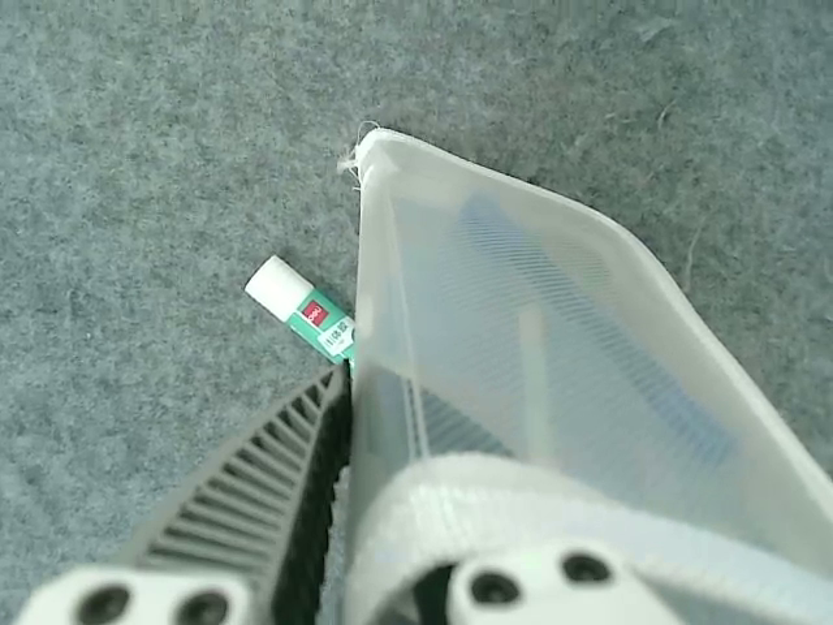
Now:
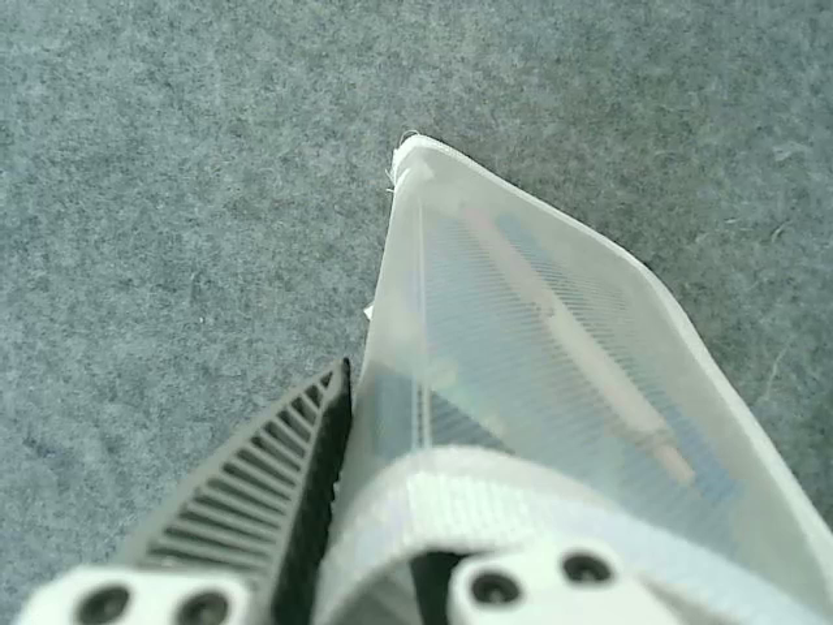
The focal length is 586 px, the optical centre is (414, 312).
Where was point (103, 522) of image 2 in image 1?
[43, 553]
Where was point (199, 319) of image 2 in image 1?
[87, 335]
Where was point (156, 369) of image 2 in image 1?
[57, 393]
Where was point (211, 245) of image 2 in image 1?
[80, 258]
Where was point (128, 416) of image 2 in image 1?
[40, 445]
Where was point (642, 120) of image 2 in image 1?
[494, 34]
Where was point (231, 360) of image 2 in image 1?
[128, 368]
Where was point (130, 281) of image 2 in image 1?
[9, 312]
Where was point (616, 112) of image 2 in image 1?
[465, 32]
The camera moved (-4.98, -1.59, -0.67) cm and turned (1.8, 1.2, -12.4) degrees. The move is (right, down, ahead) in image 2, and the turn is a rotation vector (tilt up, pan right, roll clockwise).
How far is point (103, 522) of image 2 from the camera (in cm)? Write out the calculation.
Same point in image 1: (43, 553)
Lens distortion: small
Corrected for the turn = (43, 553) rotated by (-1.8, -1.2, 12.4) degrees = (-25, 489)
Shift in x = -25 - 103 = -128 px
Pixels from centre = -25 - 414 = -439 px
Depth = (focal length × move right - pixels from centre × move ahead) / shift = (586 × (-4.98) - (-439) × (-0.67)) / (-128) = (-2918.28 - 294.13) / (-128) = -3212.41 / (-128) = 25.1 cm
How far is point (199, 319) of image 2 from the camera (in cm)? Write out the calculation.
Same point in image 1: (87, 335)
Lens distortion: small
Corrected for the turn = (87, 335) rotated by (-1.8, -1.2, 12.4) degrees = (72, 281)
Shift in x = 72 - 199 = -127 px
Pixels from centre = 72 - 414 = -342 px
Depth = (focal length × move right - pixels from centre × move ahead) / shift = (586 × (-4.98) - (-342) × (-0.67)) / (-127) = (-2918.28 - 229.14) / (-127) = -3147.42 / (-127) = 24.8 cm
